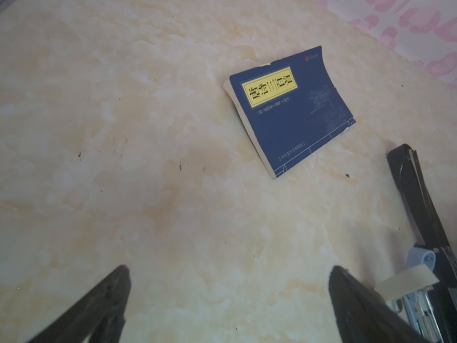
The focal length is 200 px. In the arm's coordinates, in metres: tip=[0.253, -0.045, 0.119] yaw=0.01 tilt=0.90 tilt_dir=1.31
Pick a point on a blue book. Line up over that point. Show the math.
Blue book: pixel (292, 109)
Going straight down, the gripper lands at: (188, 264)
Offset right in the image ≈ 0.129 m
Offset up in the image ≈ 0.180 m
Image right, in the arm's axes = (cos(yaw), sin(yaw)) = (cos(0.01), sin(0.01)) = (1.000, 0.010)
Image up, in the arm's axes = (-sin(yaw), cos(yaw)) = (-0.010, 1.000)
Move = offset right × image right + offset up × image up = 0.129 × (1.000, 0.010) + 0.180 × (-0.010, 1.000) = (0.127, 0.181) m
New position = tip + move = (0.253, -0.045) + (0.127, 0.181) = (0.380, 0.136) m
Distance to move = √(0.127² + 0.181²) = 0.221 m
Lined up to begin with (within 0.02 m)? 0.221 ≥ 0.02, so no
